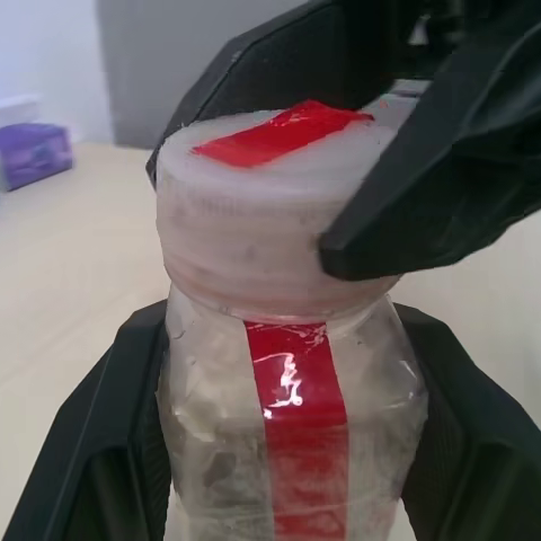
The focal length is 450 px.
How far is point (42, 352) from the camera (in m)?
0.30
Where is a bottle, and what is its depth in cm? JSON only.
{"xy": [292, 391], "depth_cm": 6.0}
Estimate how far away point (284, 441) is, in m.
0.06
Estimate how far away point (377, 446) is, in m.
0.06
